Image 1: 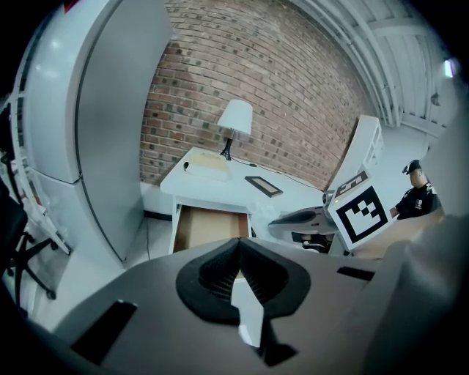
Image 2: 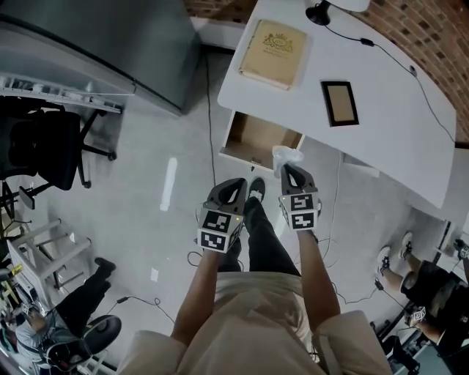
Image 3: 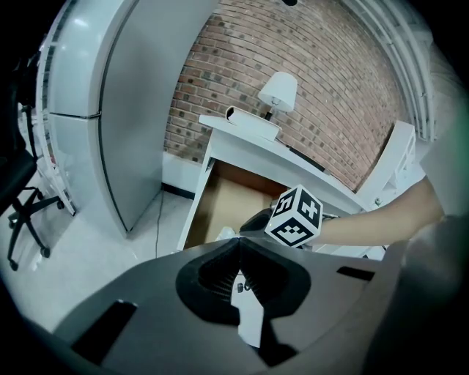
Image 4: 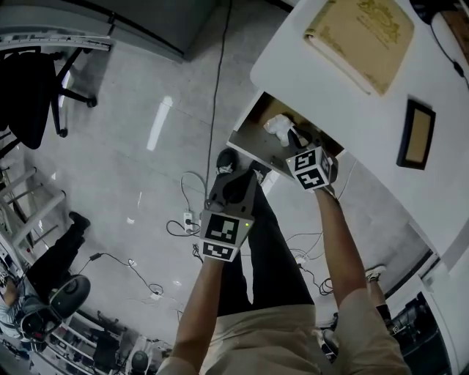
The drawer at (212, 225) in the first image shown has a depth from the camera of 49.1 centimetres.
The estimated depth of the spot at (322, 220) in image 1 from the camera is 14.0 centimetres.
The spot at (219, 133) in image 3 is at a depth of 24.0 centimetres.
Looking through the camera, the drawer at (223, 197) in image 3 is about 39.0 centimetres away.
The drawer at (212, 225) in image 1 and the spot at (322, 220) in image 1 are 44.5 centimetres apart.
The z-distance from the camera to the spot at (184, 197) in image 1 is 33.9 centimetres.
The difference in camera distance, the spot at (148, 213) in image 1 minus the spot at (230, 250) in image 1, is 77.5 centimetres.
